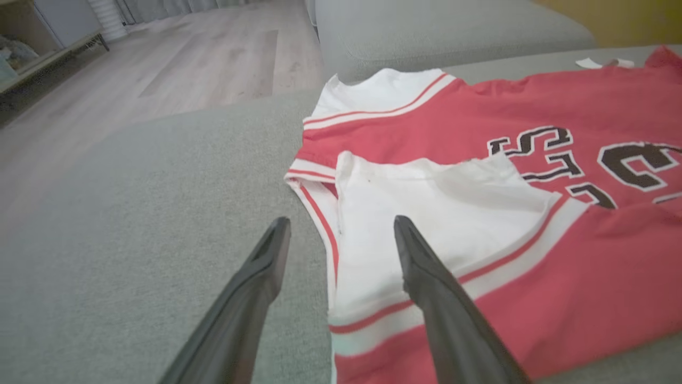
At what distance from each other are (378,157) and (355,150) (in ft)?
0.067

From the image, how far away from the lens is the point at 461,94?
0.242 meters

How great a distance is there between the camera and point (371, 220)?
16.2cm

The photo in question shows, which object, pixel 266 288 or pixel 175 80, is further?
pixel 175 80

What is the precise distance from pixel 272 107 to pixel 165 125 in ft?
0.449

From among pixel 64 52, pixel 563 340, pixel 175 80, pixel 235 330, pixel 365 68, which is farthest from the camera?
pixel 64 52

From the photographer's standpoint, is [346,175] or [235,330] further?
[346,175]

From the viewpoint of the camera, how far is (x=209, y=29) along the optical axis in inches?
85.28

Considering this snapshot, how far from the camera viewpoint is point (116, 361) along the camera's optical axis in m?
0.131

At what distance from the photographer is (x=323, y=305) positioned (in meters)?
0.139

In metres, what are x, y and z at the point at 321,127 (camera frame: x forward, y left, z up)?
(0.233, 0.017, 0.068)

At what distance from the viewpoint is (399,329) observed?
12.3 centimetres

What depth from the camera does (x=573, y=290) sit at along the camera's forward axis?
12.2 cm

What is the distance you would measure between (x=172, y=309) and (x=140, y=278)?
0.124 feet

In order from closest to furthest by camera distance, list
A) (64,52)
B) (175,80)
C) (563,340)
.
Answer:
1. (563,340)
2. (175,80)
3. (64,52)

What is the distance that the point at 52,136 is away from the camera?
1.118 m

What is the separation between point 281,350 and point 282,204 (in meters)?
0.095

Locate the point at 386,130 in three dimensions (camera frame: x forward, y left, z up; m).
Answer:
(0.223, -0.039, 0.063)

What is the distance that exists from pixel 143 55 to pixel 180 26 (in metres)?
0.785

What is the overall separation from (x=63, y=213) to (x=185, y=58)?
1885 millimetres

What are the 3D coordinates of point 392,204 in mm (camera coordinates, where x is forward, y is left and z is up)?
(170, -34, -1)

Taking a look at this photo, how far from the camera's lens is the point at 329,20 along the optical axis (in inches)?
30.23

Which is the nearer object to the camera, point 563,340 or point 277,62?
point 563,340
